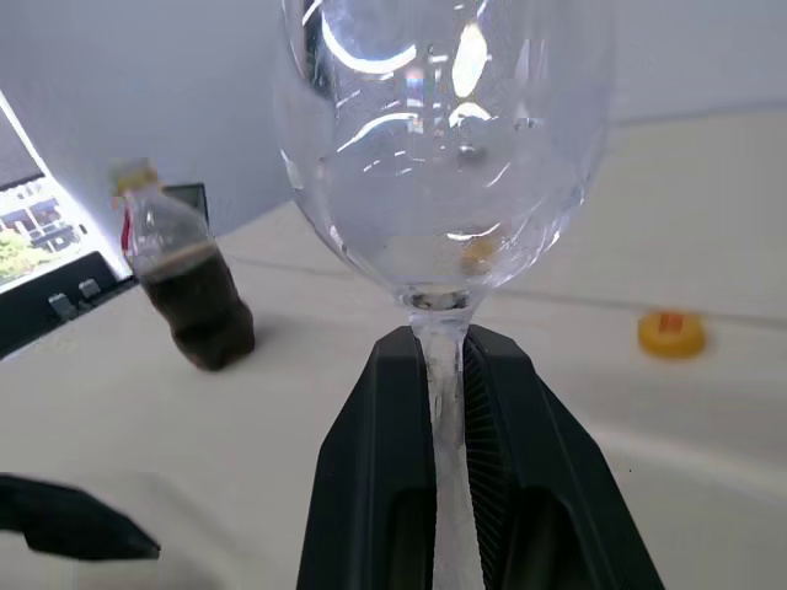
**Tap the bottle at <174, 255> on its side farthest from the small yellow cap at <670, 334>. Does it scoot right or left as the camera sees it?**
right

**In the camera image, is it false that the bottle at <174, 255> isn't on the small yellow cap at <670, 334>'s right?**
no

